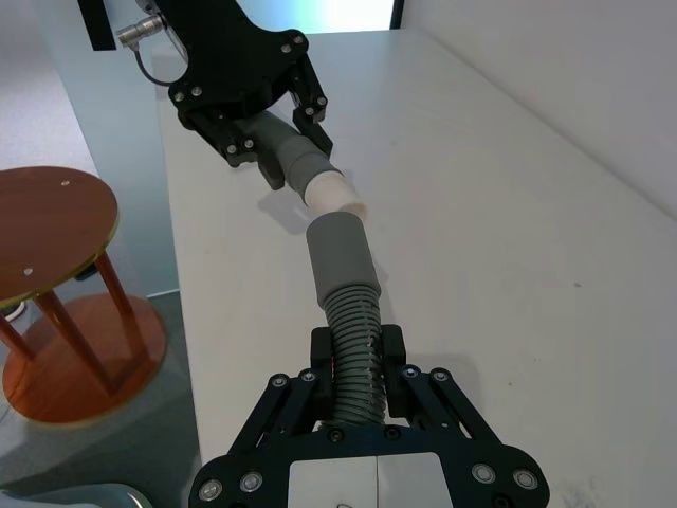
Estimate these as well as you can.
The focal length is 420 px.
Find the depth of the point at (143, 291). approx. 1.399 meters
Pick the farther one: the point at (292, 138) or the point at (3, 259). the point at (3, 259)
Work out whether the point at (91, 358) or the point at (655, 178) is the more distant one. the point at (91, 358)
i need the depth for the point at (170, 488) approx. 0.985 meters
How far off is the point at (655, 178) from the point at (398, 446)? approx. 0.509 meters
Depth estimate for the point at (398, 446), please. approx. 0.112 meters
How far off is the point at (3, 259) from the point at (91, 358)? approx. 0.319 meters
How far is the point at (292, 138) located from the point at (170, 488)? approx. 1.051 meters
